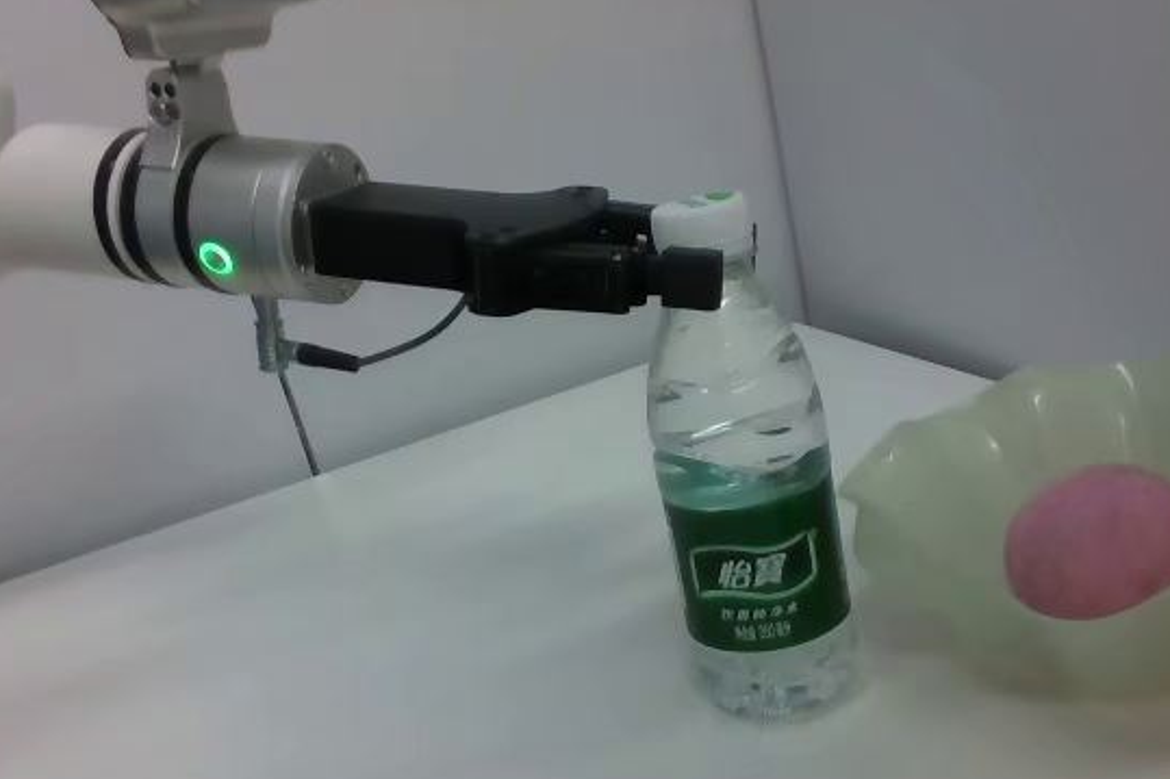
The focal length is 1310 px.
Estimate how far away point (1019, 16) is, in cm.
62.2
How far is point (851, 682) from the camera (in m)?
0.478
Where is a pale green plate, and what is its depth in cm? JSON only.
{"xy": [951, 543], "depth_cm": 52.3}
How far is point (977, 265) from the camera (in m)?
0.725
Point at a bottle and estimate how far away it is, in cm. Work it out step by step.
Position in the image: (756, 524)
Edges: (698, 198), (785, 718)
Apparent size = sqrt((785 - 698)^2 + (718 - 198)^2) = 527 px
Physical size: about 18.1 cm
Depth = focal length * physical size / apparent size = 1310 * 18.1 / 527 = 45.0 cm
